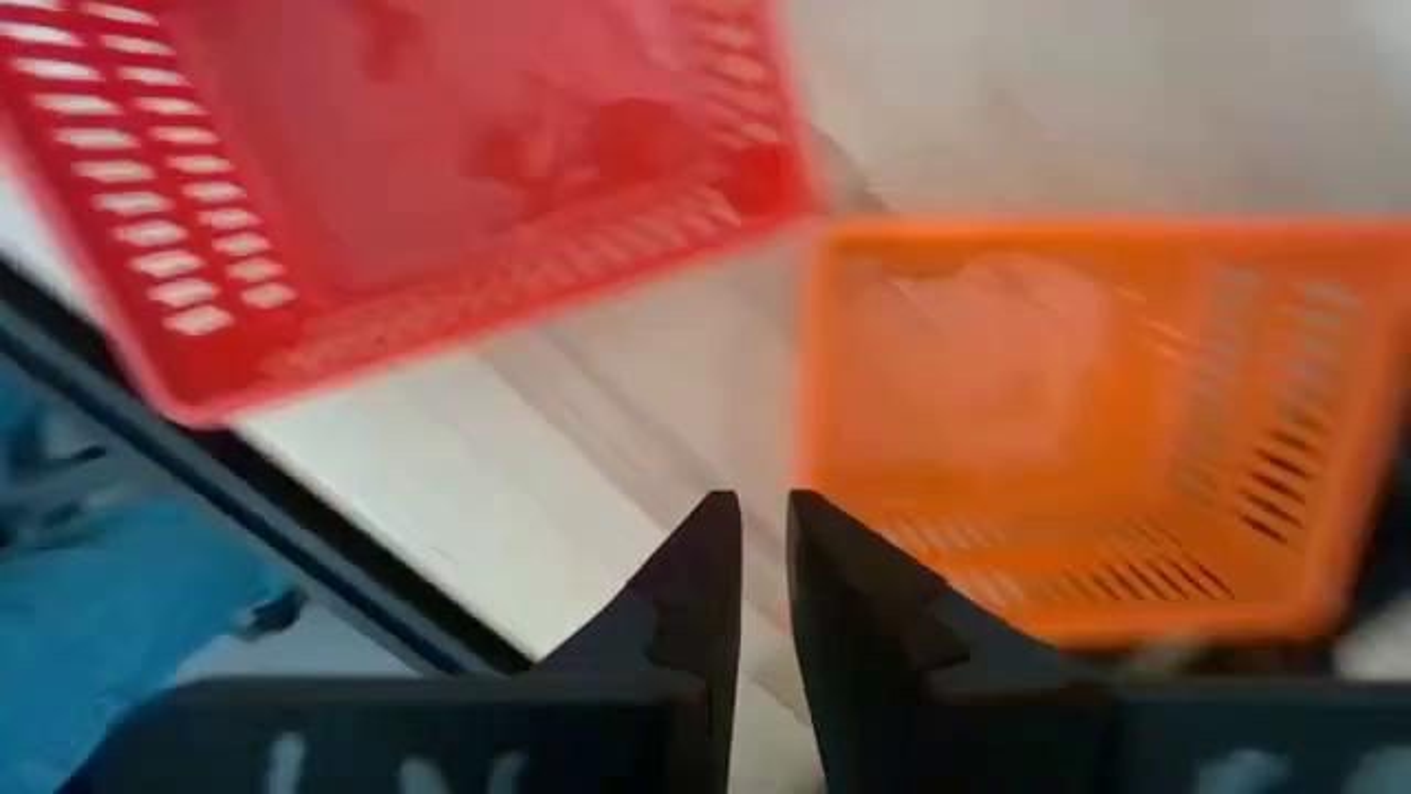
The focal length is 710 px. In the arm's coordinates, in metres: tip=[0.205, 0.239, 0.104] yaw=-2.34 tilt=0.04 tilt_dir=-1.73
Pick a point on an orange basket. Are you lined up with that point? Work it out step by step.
Orange basket: at (1105, 389)
Where the gripper would land: (728, 336)
Offset right in the picture: about 0.121 m
Offset up in the picture: about -0.018 m
Picture right, in the arm's axes = (cos(yaw), sin(yaw)) = (cos(-2.34), sin(-2.34)) = (-0.696, -0.718)
Picture up, in the arm's axes = (-sin(yaw), cos(yaw)) = (0.718, -0.696)
Move = offset right * picture right + offset up * picture up = 0.121 * (-0.696, -0.718) + (-0.018) * (0.718, -0.696) = (-0.097, -0.074) m
Target = tip + move = (0.205, 0.239) + (-0.097, -0.074) = (0.108, 0.165) m
Distance to move = sqrt((-0.097)^2 + (-0.074)^2) = 0.122 m
Lined up (within 0.02 m)? 0.122 >= 0.02, so no
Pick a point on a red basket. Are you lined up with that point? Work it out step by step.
Red basket: at (345, 177)
Where the gripper would land: (728, 336)
Offset right in the picture: about -0.103 m
Offset up in the picture: about 0.045 m
Picture right, in the arm's axes = (cos(yaw), sin(yaw)) = (cos(-2.34), sin(-2.34)) = (-0.696, -0.718)
Picture up, in the arm's axes = (-sin(yaw), cos(yaw)) = (0.718, -0.696)
Move = offset right * picture right + offset up * picture up = -0.103 * (-0.696, -0.718) + 0.045 * (0.718, -0.696) = (0.104, 0.043) m
Target = tip + move = (0.205, 0.239) + (0.104, 0.043) = (0.309, 0.282) m
Distance to move = sqrt(0.104^2 + 0.043^2) = 0.113 m
Lined up (within 0.02 m)? 0.113 >= 0.02, so no
